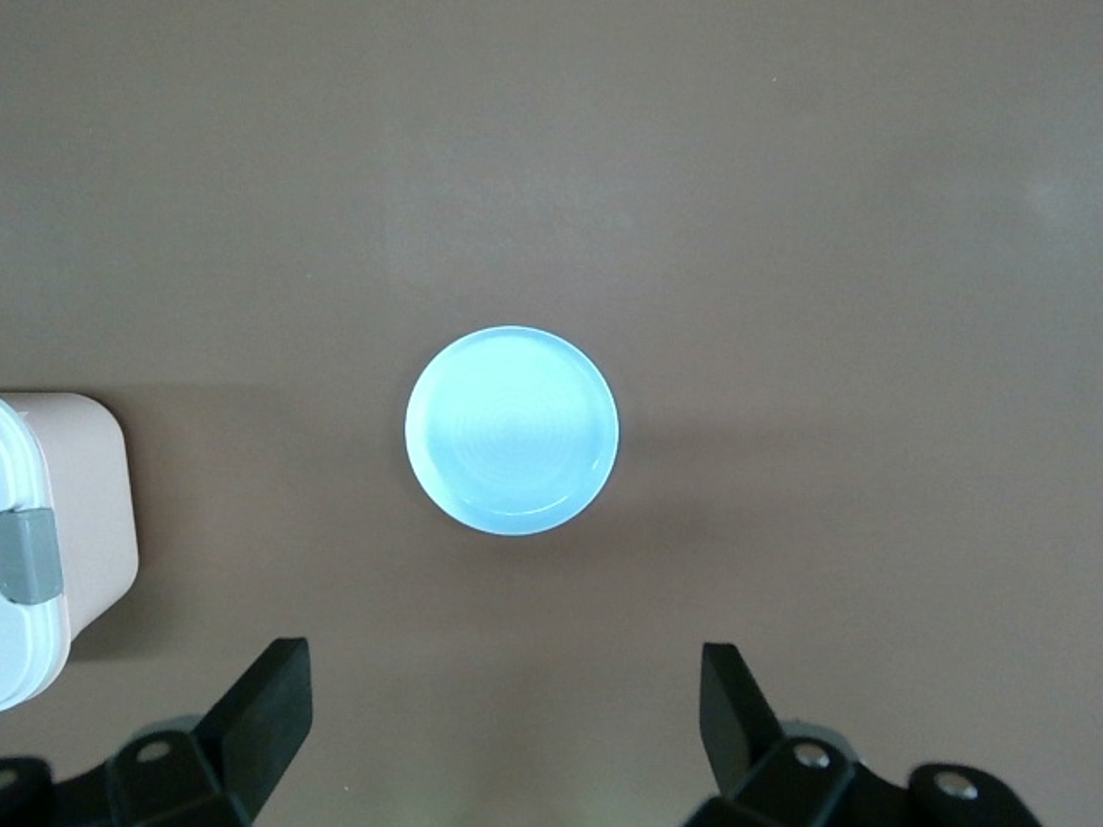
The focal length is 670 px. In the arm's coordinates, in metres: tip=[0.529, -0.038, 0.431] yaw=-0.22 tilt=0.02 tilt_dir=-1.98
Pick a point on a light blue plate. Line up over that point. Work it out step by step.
Light blue plate: at (510, 414)
Spot straight below the gripper: (541, 418)
Gap right in the image ≈ -0.027 m
Gap up in the image ≈ 0.004 m
Image right, in the arm's axes = (cos(yaw), sin(yaw)) = (cos(-0.22), sin(-0.22)) = (0.976, -0.218)
Image up, in the arm's axes = (-sin(yaw), cos(yaw)) = (0.218, 0.976)
Move = gap right × image right + gap up × image up = -0.027 × (0.976, -0.218) + 0.004 × (0.218, 0.976) = (-0.025, 0.010) m
Target = tip + move = (0.529, -0.038) + (-0.025, 0.010) = (0.504, -0.028) m
Length of the move = √((-0.025)² + 0.010²) = 0.027 m
Lined up already (within 0.02 m)? 0.027 ≥ 0.02, so no
